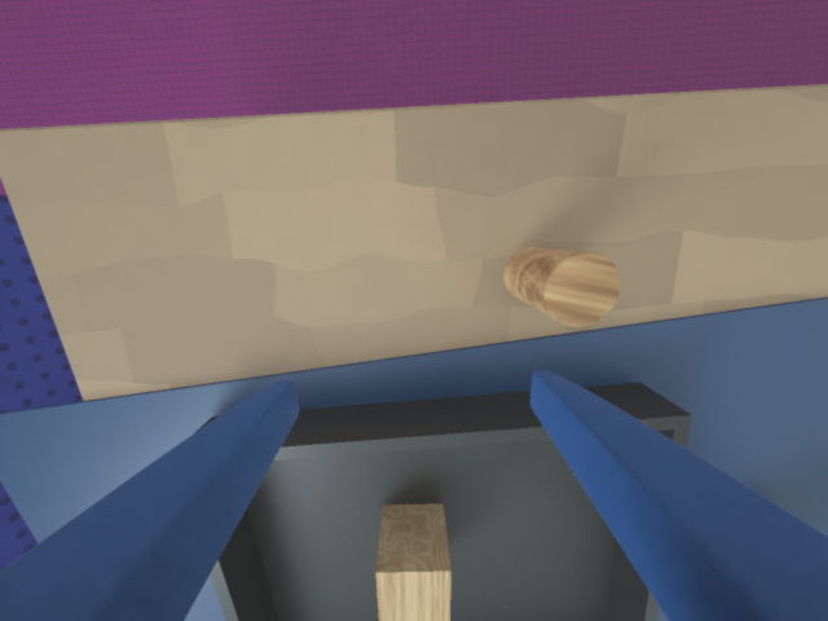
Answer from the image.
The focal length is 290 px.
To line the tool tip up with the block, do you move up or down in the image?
down

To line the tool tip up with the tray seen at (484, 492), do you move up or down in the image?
down

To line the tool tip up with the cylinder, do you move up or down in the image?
up

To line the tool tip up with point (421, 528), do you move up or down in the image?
down

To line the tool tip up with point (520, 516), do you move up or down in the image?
down

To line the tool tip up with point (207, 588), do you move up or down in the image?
down

